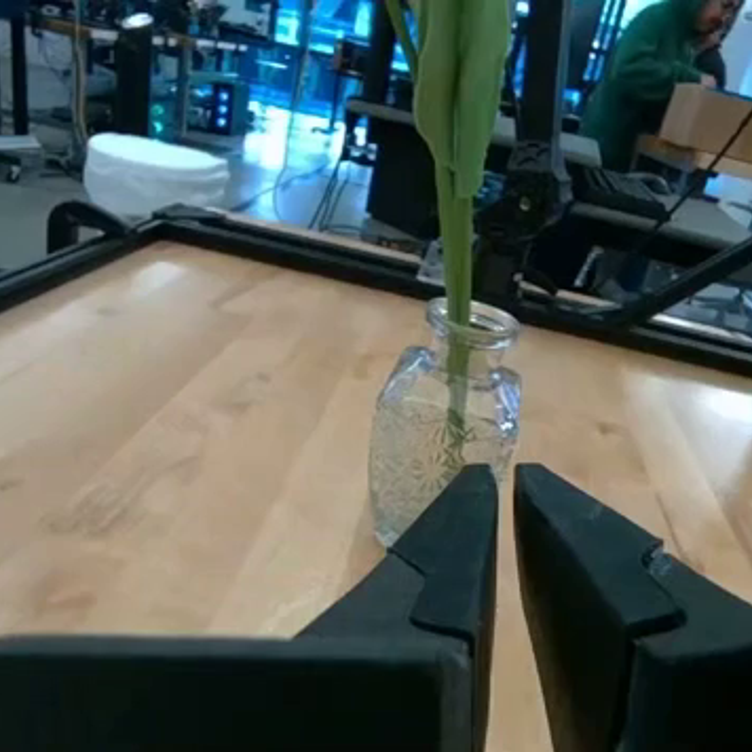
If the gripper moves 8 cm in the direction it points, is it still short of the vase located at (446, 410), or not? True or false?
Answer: true
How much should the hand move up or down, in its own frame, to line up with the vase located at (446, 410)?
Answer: 6.4 cm down
